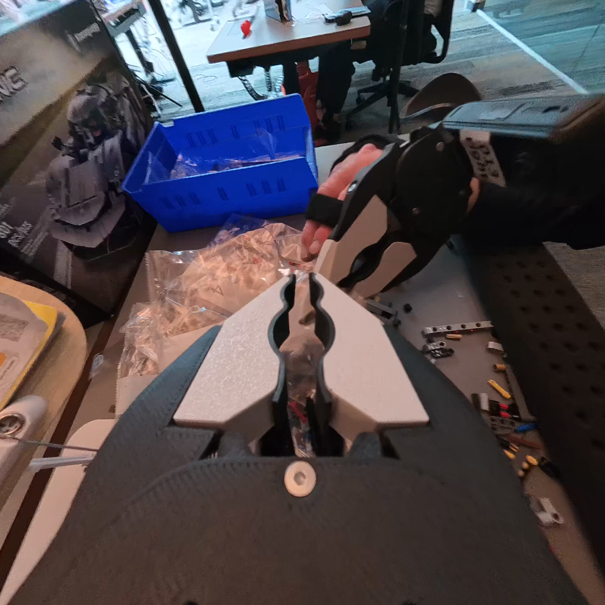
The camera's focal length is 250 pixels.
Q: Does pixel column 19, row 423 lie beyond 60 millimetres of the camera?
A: yes
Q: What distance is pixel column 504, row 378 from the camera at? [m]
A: 0.266 metres
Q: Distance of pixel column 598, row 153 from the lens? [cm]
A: 10.4 centimetres
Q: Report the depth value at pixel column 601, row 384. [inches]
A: 9.2 inches
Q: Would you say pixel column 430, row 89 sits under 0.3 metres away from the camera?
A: no
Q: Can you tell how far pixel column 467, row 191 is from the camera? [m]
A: 0.188 metres
